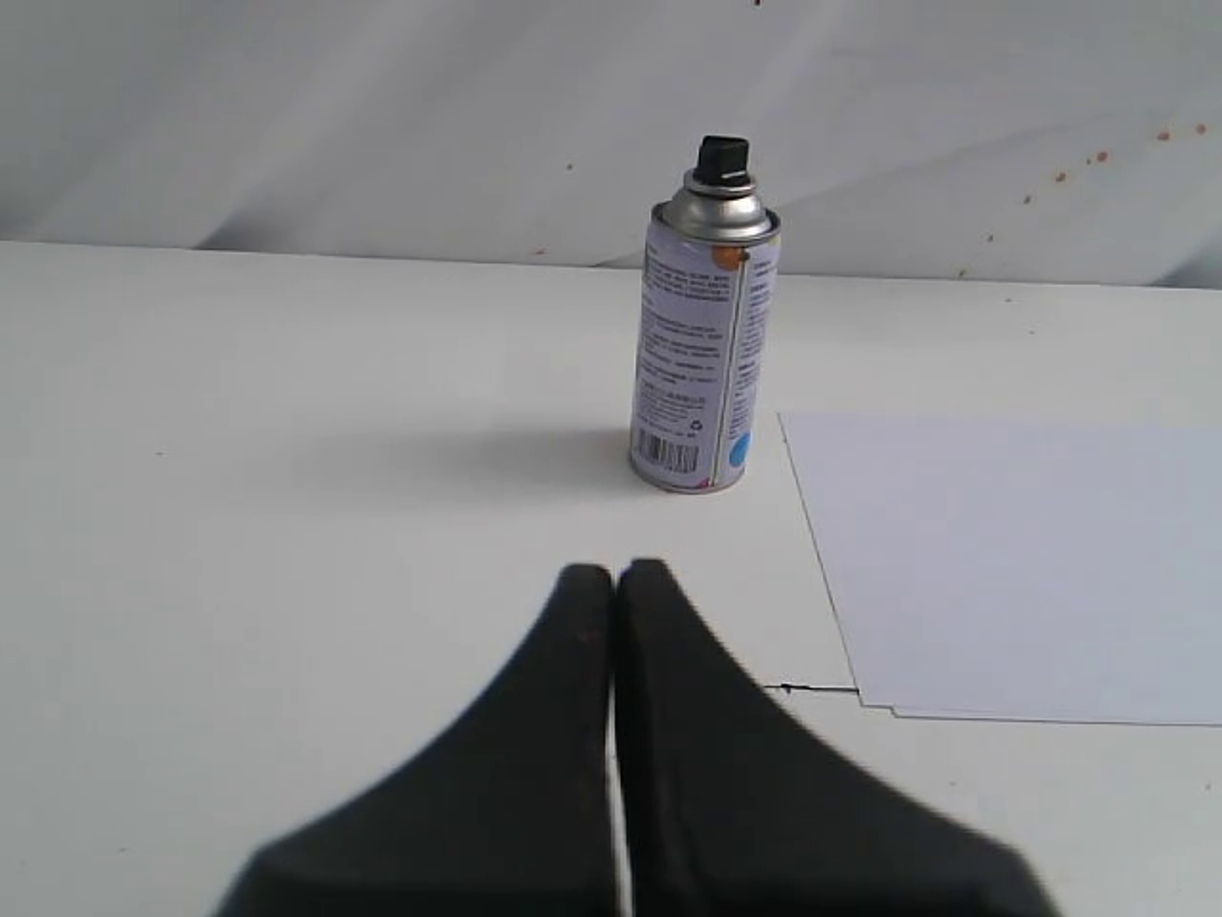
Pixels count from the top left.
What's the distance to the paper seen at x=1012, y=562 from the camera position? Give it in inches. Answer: 16.8 in
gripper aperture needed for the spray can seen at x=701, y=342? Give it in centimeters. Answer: 5.7 cm
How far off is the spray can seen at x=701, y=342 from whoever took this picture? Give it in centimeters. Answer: 41.8 cm
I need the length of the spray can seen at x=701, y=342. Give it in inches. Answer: 6.5 in
